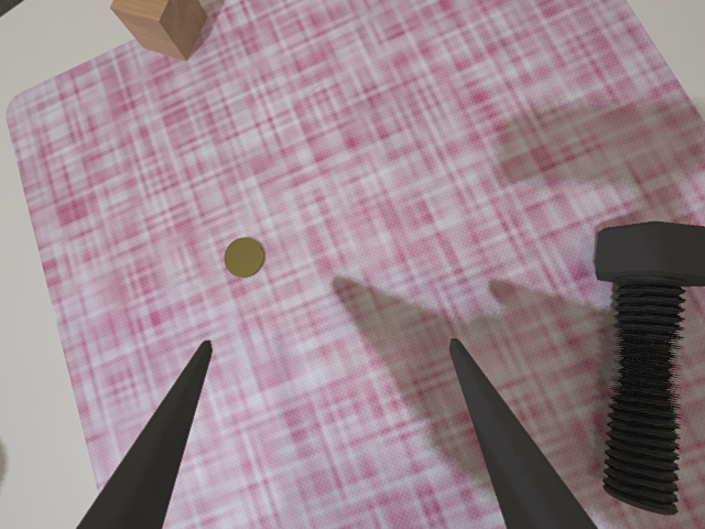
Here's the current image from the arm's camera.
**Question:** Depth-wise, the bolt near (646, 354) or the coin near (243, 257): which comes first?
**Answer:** the bolt

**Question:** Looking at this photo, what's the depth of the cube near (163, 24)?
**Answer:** 16.6 cm

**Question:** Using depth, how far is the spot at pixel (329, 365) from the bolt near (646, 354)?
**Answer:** 11.2 cm

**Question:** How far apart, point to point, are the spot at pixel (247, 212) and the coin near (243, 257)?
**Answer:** 2.2 cm

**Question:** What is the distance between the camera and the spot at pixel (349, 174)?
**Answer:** 17.5 cm

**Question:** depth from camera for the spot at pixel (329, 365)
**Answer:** 16.3 cm

